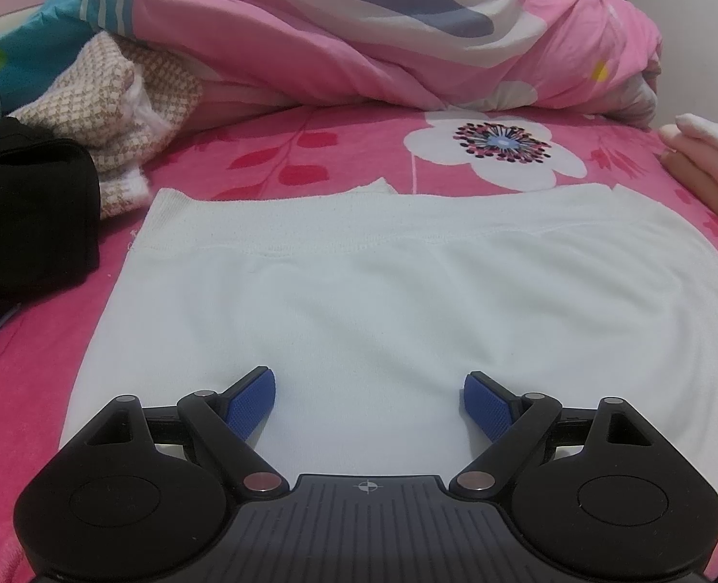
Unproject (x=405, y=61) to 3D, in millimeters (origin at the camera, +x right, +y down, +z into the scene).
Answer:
(57, -291, 388)

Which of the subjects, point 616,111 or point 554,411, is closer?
point 554,411

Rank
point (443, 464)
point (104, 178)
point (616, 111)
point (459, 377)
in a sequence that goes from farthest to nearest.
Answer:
point (616, 111) > point (104, 178) > point (459, 377) > point (443, 464)

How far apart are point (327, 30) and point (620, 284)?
0.39 m

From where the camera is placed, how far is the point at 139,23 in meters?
0.26

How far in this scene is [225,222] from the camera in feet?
0.74

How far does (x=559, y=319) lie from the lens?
17.6cm

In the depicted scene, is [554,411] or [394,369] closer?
[554,411]

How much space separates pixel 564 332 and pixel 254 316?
162 millimetres

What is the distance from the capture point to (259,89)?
38.7cm

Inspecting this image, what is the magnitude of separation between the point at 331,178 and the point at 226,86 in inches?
8.11

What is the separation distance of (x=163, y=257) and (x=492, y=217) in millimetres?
223

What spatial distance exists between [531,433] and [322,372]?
0.324ft

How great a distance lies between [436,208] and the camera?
0.25m

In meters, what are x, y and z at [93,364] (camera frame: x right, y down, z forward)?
(-0.136, 0.037, 0.145)

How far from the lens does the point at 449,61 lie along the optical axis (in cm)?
38.9

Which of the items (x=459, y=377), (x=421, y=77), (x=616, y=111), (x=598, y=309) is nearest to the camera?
(x=459, y=377)

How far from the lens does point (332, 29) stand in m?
0.34

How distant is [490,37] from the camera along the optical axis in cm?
36.4

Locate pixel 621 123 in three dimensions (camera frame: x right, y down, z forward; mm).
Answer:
(589, -382, 589)

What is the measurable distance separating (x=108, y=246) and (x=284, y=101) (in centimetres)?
29.5

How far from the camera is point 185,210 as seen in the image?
0.752 ft
